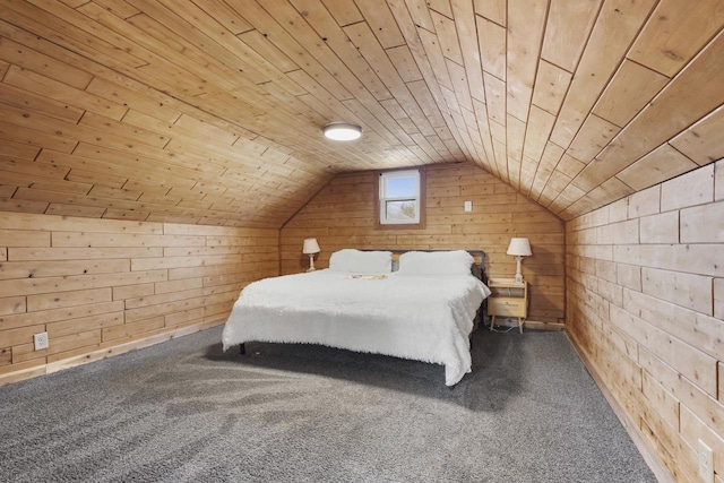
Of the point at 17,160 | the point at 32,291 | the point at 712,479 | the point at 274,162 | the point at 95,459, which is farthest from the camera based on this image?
the point at 274,162

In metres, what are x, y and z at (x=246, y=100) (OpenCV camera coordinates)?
(-0.77, -0.94, 2.33)

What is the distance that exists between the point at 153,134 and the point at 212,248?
6.19 ft

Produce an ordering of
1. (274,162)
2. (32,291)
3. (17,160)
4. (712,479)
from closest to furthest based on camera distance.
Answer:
(712,479)
(17,160)
(32,291)
(274,162)

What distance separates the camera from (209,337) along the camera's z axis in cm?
371

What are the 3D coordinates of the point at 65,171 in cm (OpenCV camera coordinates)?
(-208, -49, 245)

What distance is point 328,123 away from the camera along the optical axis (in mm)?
2828

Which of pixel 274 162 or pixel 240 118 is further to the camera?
pixel 274 162

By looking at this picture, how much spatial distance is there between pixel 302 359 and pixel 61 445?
1.59 m

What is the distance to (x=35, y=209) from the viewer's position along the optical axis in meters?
2.61

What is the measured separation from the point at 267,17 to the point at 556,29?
1131 millimetres

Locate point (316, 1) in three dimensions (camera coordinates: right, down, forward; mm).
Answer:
(-176, -923, 1349)

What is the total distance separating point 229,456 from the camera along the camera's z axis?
1668mm

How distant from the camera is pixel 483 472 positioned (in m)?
1.53

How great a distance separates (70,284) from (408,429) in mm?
2858

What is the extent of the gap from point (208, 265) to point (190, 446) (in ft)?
8.82

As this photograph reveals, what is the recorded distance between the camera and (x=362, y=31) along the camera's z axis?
5.03ft

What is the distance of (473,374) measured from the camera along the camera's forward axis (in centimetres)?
259

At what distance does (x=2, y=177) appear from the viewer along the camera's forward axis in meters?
2.24

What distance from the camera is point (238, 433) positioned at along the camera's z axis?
186cm

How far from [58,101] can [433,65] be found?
2.09 metres

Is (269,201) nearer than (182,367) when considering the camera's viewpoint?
No

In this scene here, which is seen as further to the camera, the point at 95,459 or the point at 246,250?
the point at 246,250
